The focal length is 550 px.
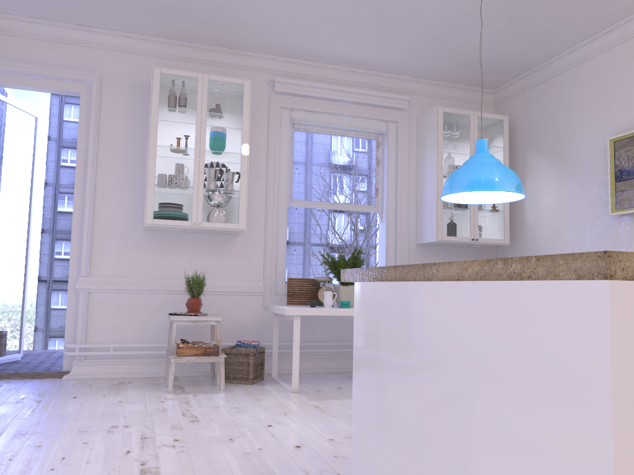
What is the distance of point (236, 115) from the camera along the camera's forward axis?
4647mm

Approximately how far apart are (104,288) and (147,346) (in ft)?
1.96

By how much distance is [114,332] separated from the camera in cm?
458

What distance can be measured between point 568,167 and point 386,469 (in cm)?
413

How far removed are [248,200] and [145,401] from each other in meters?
2.06

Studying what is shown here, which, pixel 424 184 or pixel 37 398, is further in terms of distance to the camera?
pixel 424 184

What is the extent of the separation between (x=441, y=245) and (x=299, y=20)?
2.60 metres

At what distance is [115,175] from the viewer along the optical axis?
4.68 meters

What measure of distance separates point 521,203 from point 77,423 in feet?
14.3

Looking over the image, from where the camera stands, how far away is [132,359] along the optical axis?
4607 millimetres

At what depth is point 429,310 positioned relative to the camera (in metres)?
1.34

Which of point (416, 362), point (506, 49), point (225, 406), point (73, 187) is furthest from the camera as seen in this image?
point (73, 187)

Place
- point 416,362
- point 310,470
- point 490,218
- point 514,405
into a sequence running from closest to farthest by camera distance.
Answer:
point 514,405 → point 416,362 → point 310,470 → point 490,218

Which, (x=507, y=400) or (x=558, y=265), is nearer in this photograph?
(x=558, y=265)

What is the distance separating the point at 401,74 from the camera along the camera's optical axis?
217 inches

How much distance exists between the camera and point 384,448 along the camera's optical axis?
1.54 meters

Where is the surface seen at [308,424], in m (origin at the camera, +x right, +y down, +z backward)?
(-0.05, 1.06, -3.11)

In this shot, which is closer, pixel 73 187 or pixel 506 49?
pixel 506 49

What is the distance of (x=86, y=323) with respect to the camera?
14.8ft

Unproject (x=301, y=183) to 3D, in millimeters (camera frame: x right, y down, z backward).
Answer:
(-154, -528, -5351)

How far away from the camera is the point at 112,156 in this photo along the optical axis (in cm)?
469

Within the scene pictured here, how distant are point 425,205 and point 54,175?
17.2 ft

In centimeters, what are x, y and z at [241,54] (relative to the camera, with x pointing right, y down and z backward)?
(-70, -169, -506)
